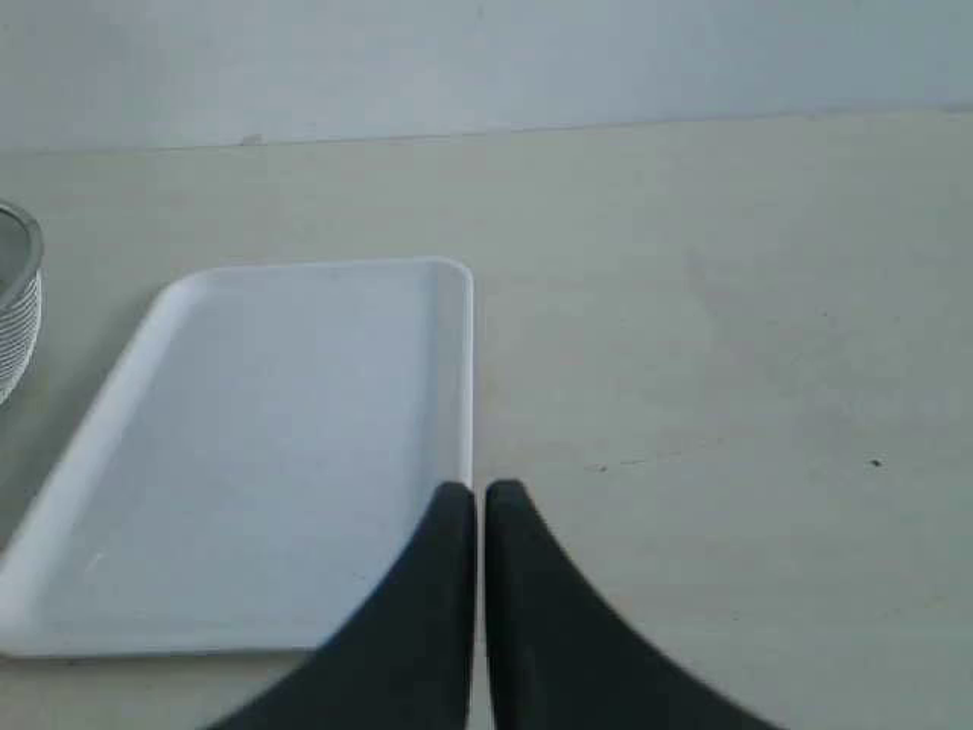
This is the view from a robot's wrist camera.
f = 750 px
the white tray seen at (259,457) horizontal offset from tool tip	left 11.2 cm
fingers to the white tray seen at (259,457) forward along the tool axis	24.0 cm
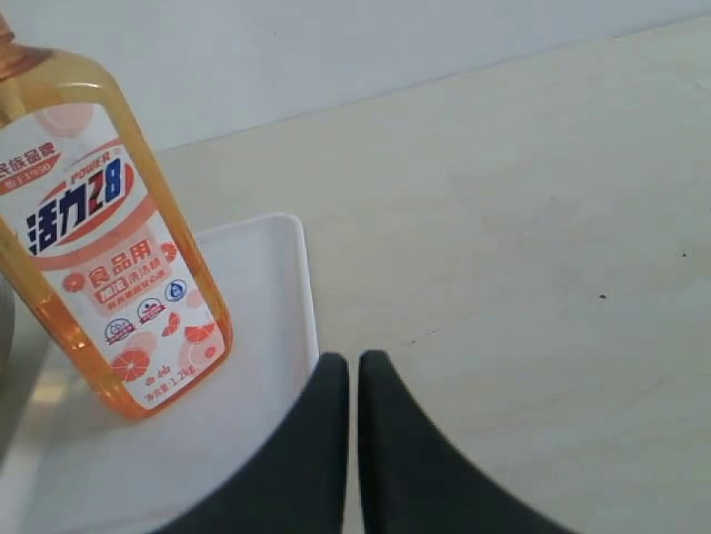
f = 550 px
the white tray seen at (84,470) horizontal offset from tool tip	left 15.6 cm
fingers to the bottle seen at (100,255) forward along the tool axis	16.8 cm
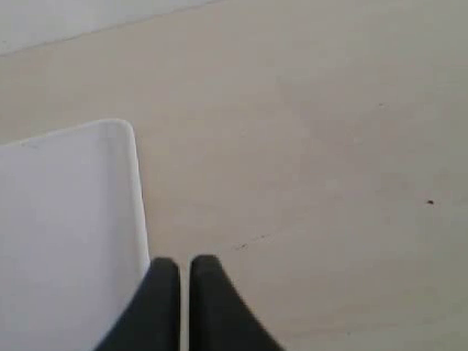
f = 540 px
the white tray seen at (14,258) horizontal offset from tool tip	left 11.8 cm
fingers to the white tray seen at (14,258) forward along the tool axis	23.6 cm
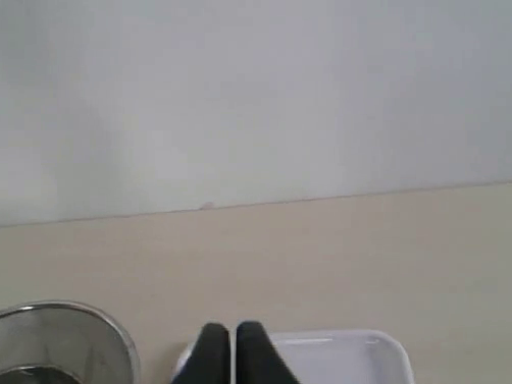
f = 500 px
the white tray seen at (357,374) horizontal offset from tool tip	right 10.8 cm
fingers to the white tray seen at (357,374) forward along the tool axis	25.3 cm
